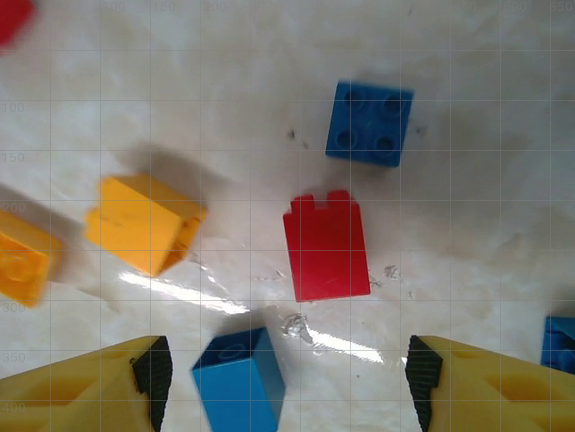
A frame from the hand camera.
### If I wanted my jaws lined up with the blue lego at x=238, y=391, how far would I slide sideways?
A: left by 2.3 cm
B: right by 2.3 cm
A

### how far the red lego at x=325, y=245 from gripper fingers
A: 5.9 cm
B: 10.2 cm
A

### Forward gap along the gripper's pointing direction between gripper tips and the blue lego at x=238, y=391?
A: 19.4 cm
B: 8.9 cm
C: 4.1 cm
C

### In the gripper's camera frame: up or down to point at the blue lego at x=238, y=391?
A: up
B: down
B

